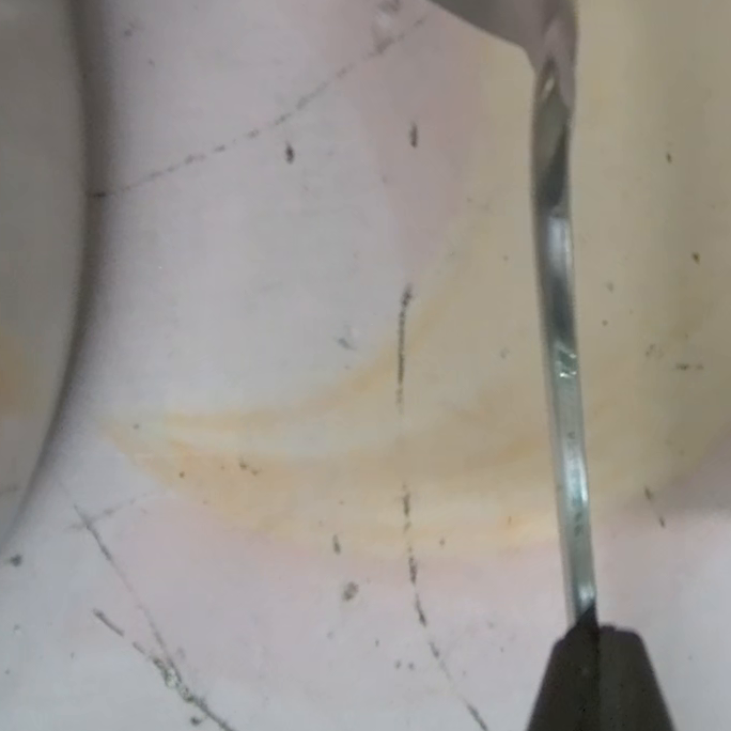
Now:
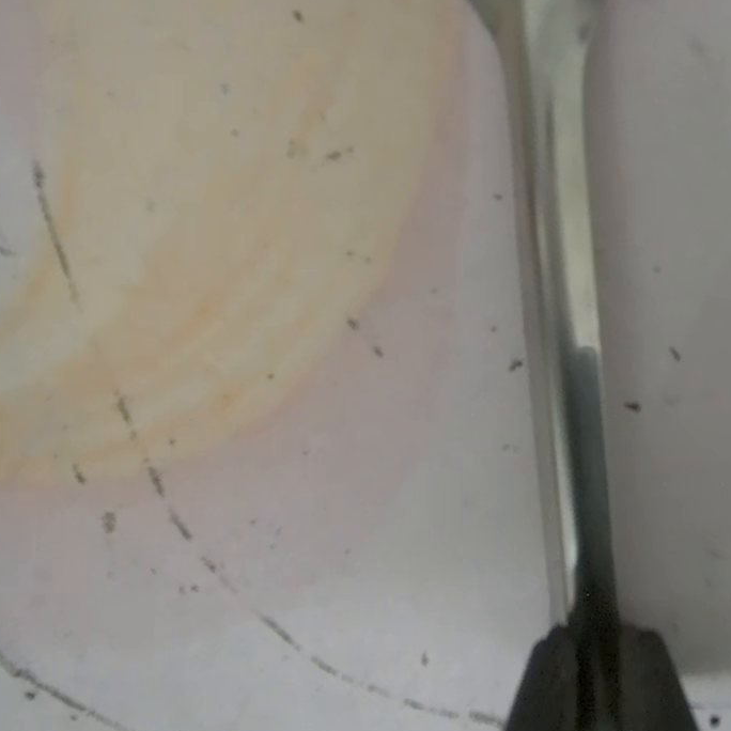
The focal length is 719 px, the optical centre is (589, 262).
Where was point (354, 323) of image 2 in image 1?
[650, 495]
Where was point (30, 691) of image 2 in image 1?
[196, 718]
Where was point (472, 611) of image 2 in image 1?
out of view
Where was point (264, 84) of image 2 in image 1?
[646, 296]
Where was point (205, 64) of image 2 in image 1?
[601, 264]
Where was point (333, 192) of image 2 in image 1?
[672, 394]
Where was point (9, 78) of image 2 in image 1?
[413, 212]
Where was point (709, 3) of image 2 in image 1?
out of view
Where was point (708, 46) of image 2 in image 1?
out of view
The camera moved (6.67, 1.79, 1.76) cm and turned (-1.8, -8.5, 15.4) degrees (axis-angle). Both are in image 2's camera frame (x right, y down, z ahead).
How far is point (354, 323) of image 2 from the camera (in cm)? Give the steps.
Match in image 1: (650, 495)
Lens distortion: small, but non-square pixels can throw off triangulation
Estimated depth ≈ 9.6 cm
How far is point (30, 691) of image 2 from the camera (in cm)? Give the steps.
Match in image 1: (196, 718)
Lens distortion: small, but non-square pixels can throw off triangulation
Estimated depth ≈ 12.2 cm
